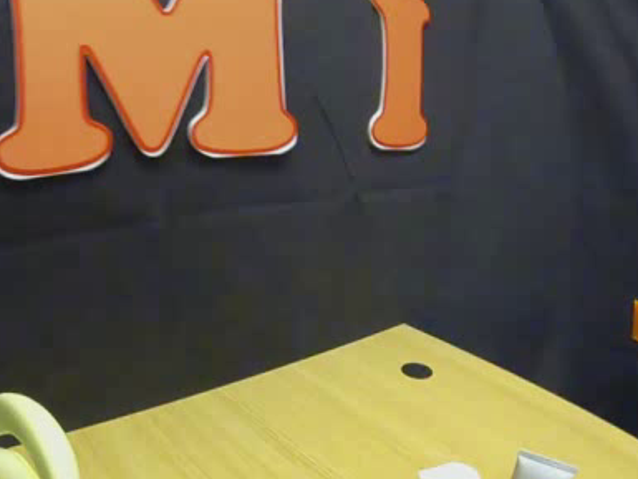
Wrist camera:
* **range to the point at (264, 15) (inches):** 20
* **spatial distance the point at (35, 4) to the point at (264, 15) (inches):** 9
* **distance from camera to the point at (325, 128) (inches):** 24
* **depth to the point at (360, 45) (inches):** 24
* **lens-to-point at (35, 4) distance (inches):** 14
* **the point at (37, 375) camera distance (inches):** 18
* **dist the point at (325, 128) to the point at (101, 236) (inches):** 11
* **more remote of the point at (101, 236) and the point at (10, 67):** point at (101, 236)
